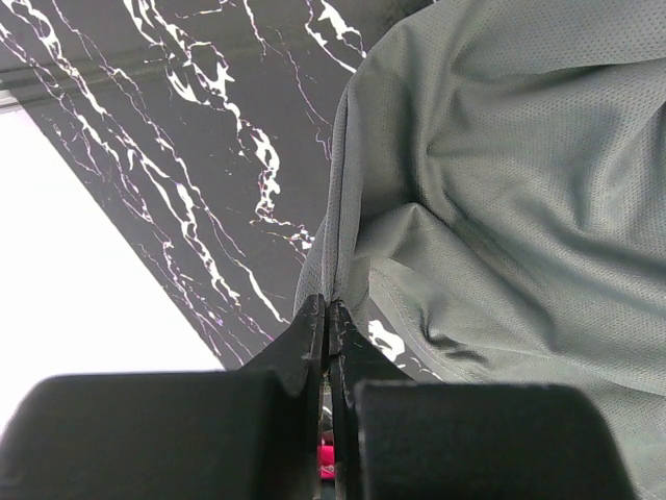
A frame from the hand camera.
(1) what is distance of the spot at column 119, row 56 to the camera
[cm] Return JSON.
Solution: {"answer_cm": 28.9}
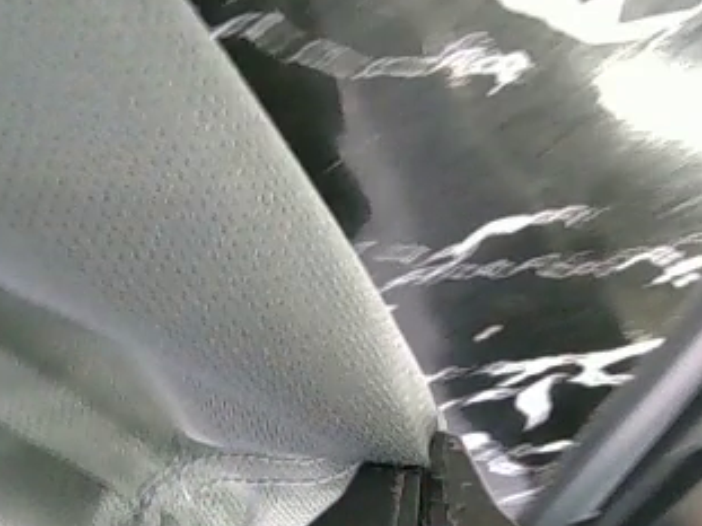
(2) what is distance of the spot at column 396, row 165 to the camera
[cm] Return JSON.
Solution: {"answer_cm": 15.6}
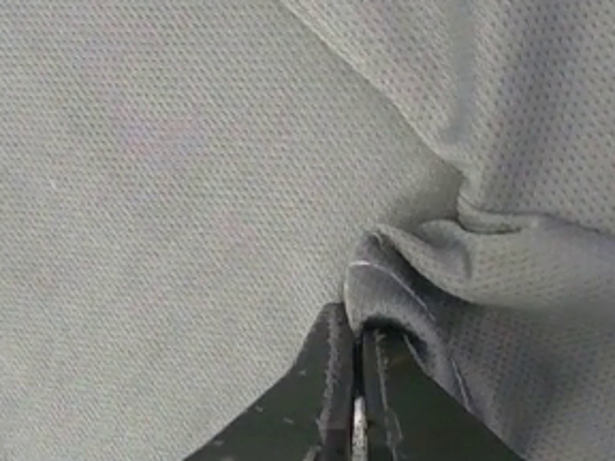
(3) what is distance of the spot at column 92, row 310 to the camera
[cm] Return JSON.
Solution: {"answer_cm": 17.3}
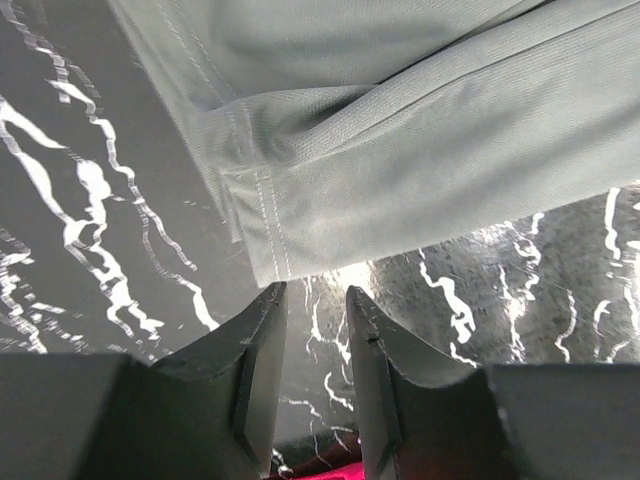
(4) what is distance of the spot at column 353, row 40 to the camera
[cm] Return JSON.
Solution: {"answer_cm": 16.9}
